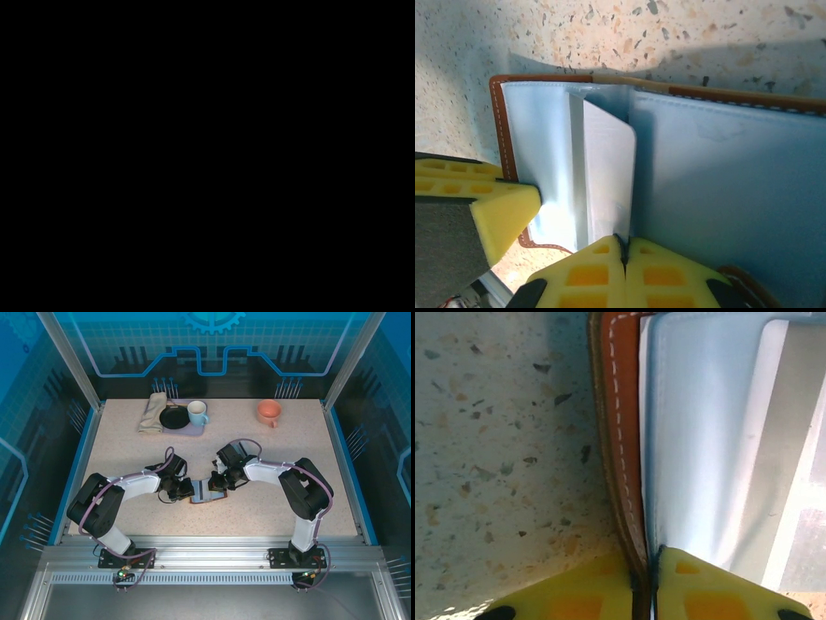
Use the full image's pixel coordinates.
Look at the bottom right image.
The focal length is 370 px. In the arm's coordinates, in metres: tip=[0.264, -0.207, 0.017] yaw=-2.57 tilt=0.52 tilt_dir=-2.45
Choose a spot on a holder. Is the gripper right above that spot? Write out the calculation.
Holder: at (620, 399)
Going straight down, the gripper lands at: (630, 549)
Error right in the image ≈ -0.007 m
Error up in the image ≈ 0.047 m
Image right, in the arm's axes = (cos(yaw), sin(yaw)) = (cos(-2.57), sin(-2.57)) = (-0.841, -0.541)
Image up, in the arm's axes = (-sin(yaw), cos(yaw)) = (0.541, -0.841)
Move = error right × image right + error up × image up = -0.007 × (-0.841, -0.541) + 0.047 × (0.541, -0.841) = (0.031, -0.036) m
Goal = tip + move = (0.264, -0.207) + (0.031, -0.036) = (0.295, -0.243) m
Distance to move = √(0.031² + (-0.036)²) = 0.048 m
Lined up (within 0.02 m)? 0.048 ≥ 0.02, so no
